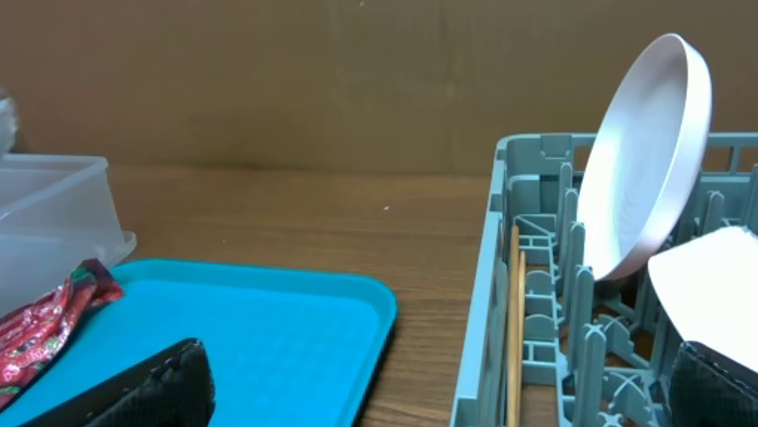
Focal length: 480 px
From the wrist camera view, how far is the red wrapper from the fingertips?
~16.2 inches
